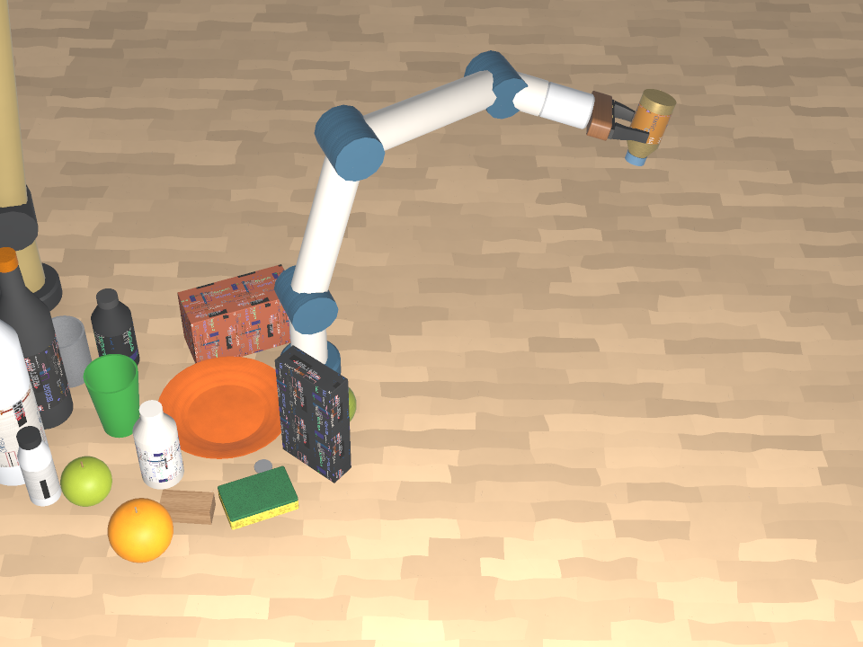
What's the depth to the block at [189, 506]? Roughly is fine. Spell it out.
One hundred eighty-four centimetres.
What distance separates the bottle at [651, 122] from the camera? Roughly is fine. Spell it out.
One hundred ninety-six centimetres.
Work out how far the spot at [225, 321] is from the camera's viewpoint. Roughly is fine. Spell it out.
Two hundred centimetres.
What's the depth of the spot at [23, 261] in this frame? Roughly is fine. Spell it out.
Two hundred six centimetres.
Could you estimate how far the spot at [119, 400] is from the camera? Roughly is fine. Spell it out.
One hundred eighty-nine centimetres.
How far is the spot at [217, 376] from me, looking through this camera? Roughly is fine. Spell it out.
Two hundred two centimetres.
